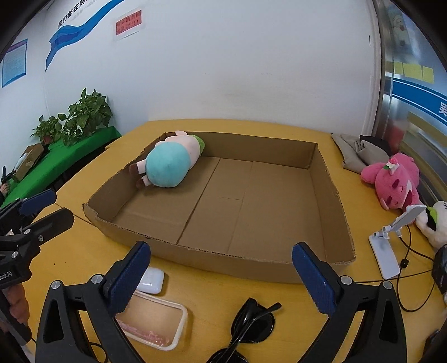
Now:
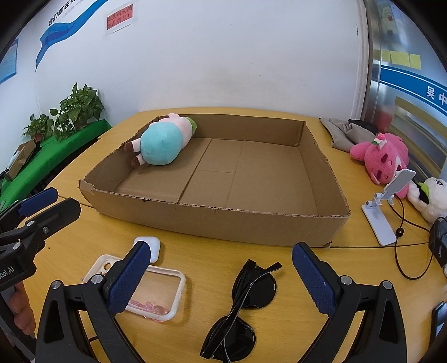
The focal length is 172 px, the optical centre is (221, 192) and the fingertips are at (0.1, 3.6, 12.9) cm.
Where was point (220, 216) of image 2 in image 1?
[223, 259]
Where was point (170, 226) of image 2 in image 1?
[174, 258]
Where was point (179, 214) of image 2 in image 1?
[182, 254]
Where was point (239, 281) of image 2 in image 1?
[239, 317]
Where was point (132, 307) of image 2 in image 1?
[135, 335]
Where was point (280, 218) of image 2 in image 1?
[283, 267]
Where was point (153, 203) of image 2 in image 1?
[156, 241]
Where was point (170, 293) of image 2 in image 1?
[173, 325]
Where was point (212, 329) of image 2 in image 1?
[210, 359]
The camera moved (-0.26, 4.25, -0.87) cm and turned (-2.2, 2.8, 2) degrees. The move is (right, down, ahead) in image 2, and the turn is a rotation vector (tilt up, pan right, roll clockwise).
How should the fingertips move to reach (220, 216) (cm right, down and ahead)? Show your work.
Match in image 1: (223, 259)
Lens distortion: too large to triangulate
Depth: about 19.6 cm
Right of the camera = (x - centre x) * depth / focal length = (220 - 221) * 19.6 / 172 = -0.1 cm
Down from the camera = (y - centre y) * depth / focal length = (216 - 192) * 19.6 / 172 = 2.7 cm
Offset = (right, down, depth) - fingertips = (-0.1, 2.7, 19.6) - (0.1, 3.6, 12.9) = (-0.2, -0.9, 6.7) cm
Between the fingers? no
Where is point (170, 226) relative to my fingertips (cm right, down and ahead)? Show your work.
Match in image 1: (174, 258)
Lens distortion: too large to triangulate
Depth: about 24.2 cm
Right of the camera: about -7.5 cm
Down from the camera: about 5.0 cm
Offset = (right, down, depth) - fingertips = (-7.5, 5.0, 24.2) - (0.1, 3.6, 12.9) = (-7.6, 1.4, 11.3) cm
Between the fingers? no
